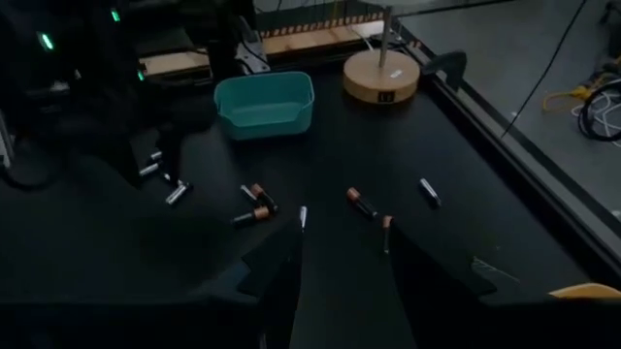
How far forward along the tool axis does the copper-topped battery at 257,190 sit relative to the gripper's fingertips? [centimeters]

Roughly 29.8 centimeters.

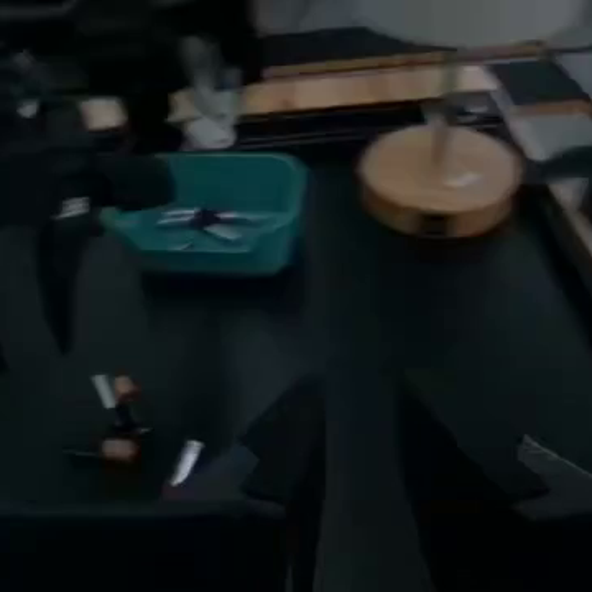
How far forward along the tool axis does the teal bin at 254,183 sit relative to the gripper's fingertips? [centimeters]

Roughly 39.0 centimeters.

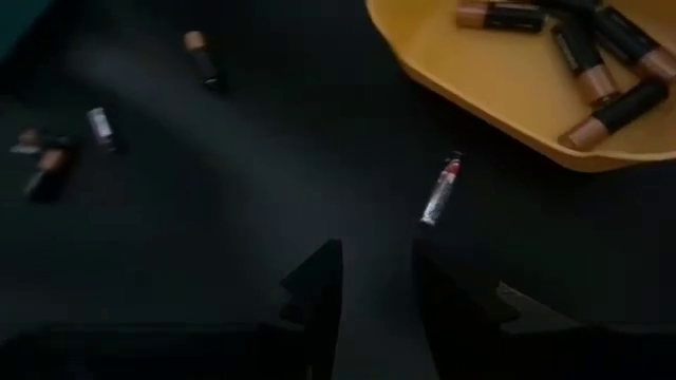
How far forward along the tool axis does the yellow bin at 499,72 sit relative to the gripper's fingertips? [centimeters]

Roughly 11.3 centimeters.

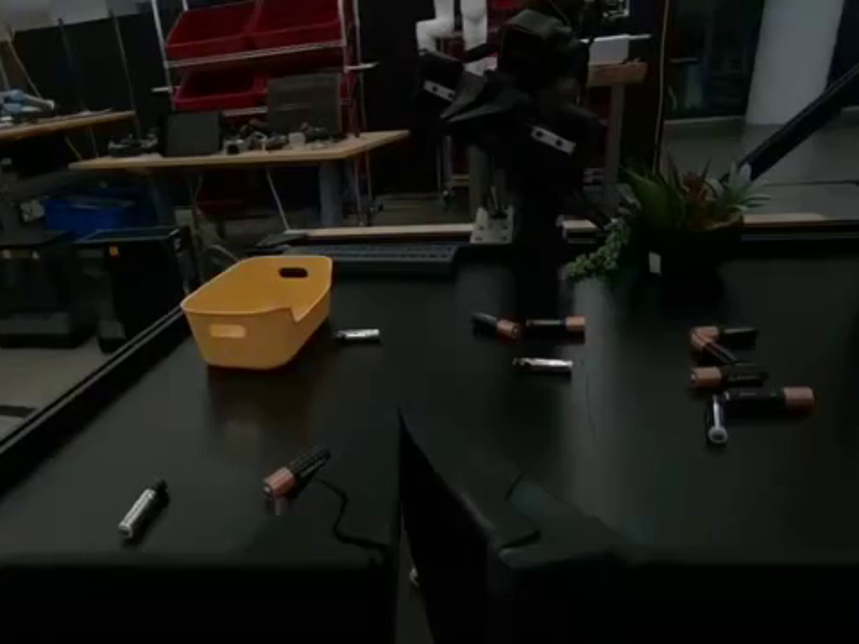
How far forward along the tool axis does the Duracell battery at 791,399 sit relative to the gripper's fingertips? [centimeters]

Roughly 23.7 centimeters.

